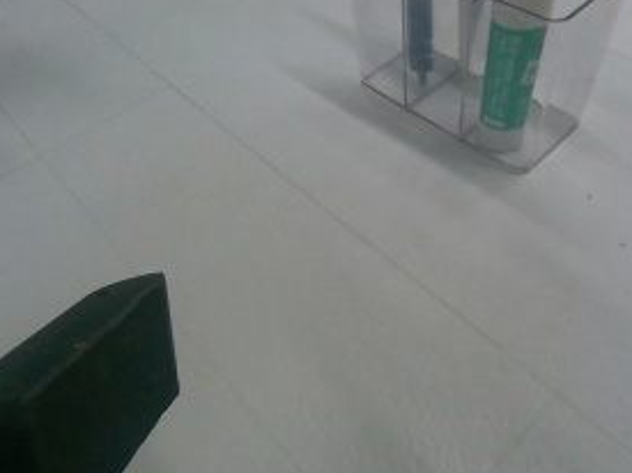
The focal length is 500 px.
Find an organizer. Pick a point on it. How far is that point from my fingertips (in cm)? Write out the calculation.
Where the fingertips would meet: at (408, 299), depth: about 11.2 cm
Organizer: at (483, 56), depth: about 22.8 cm
Forward = object depth - fingertip depth = 22.8 - 11.2 = 11.6 cm
Right of the fingertips: about 4.4 cm
Down from the fingertips: about -10.3 cm
Total distance = sqrt(forward^2 + right^2 + down^2) = sqrt(11.6^2 + 4.4^2 + (-10.3)^2) = 16.1 cm
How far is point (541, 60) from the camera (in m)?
0.21
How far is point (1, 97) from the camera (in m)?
0.34
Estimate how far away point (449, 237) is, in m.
0.24
